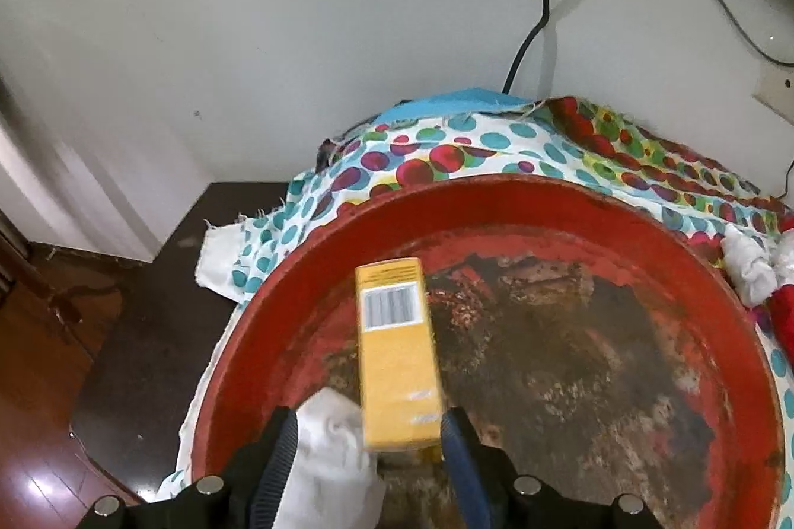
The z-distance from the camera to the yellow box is 5.7 inches.
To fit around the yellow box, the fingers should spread 1.2 inches.
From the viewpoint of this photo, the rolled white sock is 4.8 inches away.
